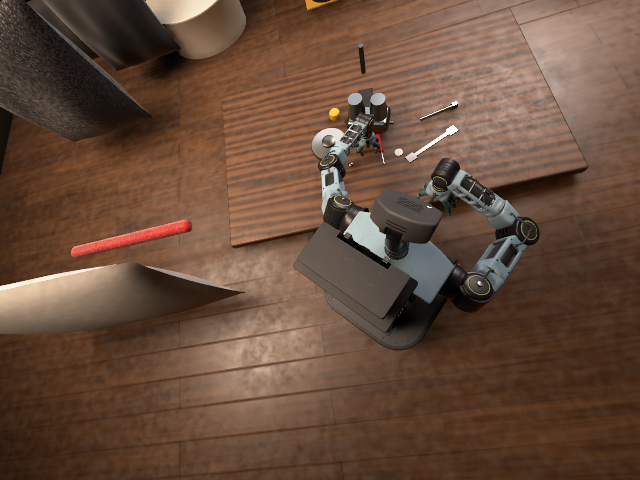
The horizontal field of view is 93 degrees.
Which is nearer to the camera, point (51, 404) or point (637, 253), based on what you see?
point (637, 253)

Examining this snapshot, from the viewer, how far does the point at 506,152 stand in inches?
55.62

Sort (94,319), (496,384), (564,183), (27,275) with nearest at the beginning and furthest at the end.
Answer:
1. (94,319)
2. (496,384)
3. (564,183)
4. (27,275)

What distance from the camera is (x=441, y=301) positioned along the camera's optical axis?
3.723 feet

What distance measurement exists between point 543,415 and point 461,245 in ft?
2.369

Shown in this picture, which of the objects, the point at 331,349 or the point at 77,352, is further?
the point at 77,352

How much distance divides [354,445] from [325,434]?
0.422 feet

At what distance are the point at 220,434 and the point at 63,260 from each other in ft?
4.821

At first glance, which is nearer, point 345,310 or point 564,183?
point 345,310

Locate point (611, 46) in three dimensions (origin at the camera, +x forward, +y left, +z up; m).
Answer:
(1.525, -1.461, 0.970)

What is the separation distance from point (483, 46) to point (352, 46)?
741 millimetres

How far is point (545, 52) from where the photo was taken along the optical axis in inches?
62.72

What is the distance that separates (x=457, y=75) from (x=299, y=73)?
0.882 metres

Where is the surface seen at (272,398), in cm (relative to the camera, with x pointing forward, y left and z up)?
(140.3, 21.9, -73.1)

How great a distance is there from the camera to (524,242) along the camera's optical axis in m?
0.920

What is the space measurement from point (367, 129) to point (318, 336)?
0.970 meters

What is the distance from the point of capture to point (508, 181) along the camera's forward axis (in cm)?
137.4

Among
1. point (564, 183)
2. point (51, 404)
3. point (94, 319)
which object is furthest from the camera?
point (51, 404)

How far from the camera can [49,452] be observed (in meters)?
1.566

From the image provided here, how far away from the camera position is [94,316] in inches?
42.77

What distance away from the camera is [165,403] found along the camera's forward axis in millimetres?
1506

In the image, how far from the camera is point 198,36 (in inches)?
78.15

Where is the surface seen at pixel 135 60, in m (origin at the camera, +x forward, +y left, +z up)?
(1.973, 1.197, 1.165)
